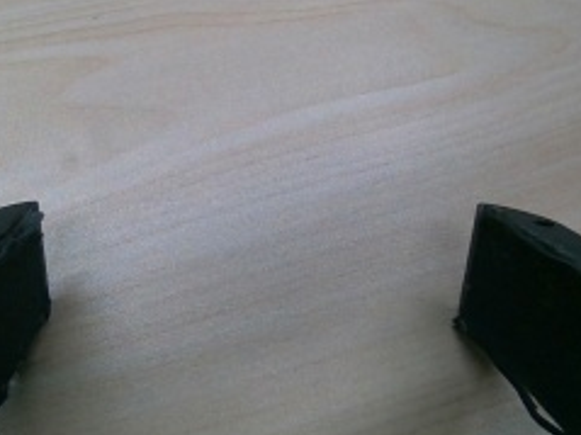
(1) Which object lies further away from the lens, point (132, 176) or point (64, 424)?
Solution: point (132, 176)
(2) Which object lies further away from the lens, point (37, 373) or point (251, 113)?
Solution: point (251, 113)
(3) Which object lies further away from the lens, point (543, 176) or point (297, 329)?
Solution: point (543, 176)
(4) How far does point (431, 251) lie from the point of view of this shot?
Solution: 137 mm
